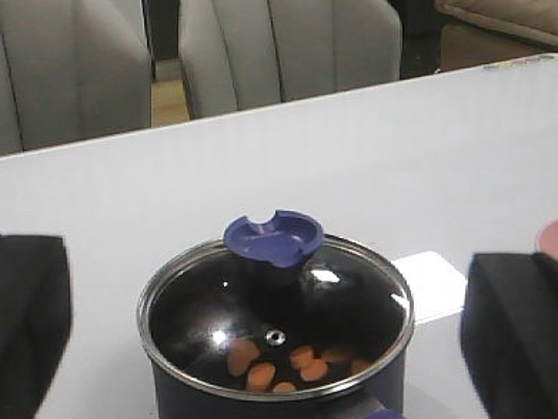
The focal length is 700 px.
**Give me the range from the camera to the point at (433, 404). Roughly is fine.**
The depth is 49 centimeters.

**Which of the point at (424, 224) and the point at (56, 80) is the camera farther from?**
The point at (56, 80), it's more distant.

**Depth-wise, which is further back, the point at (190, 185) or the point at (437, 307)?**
It would be the point at (190, 185).

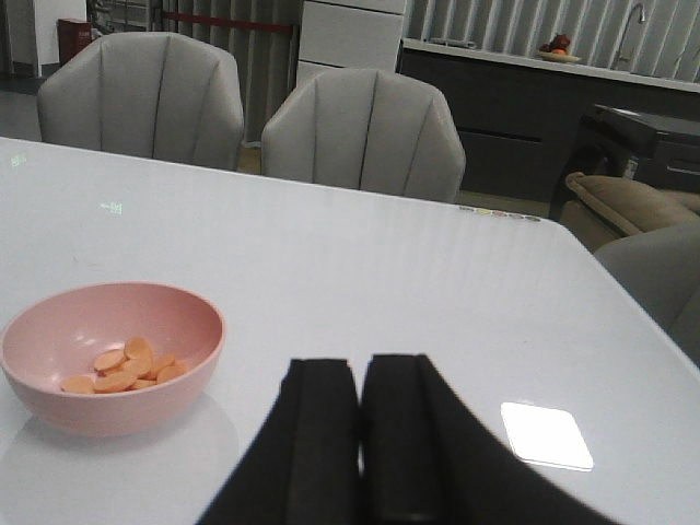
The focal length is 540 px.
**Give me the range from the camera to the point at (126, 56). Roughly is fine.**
The depth is 131 centimeters.

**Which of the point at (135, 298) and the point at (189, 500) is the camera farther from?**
The point at (135, 298), it's more distant.

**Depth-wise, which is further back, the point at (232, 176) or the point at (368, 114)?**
It would be the point at (368, 114).

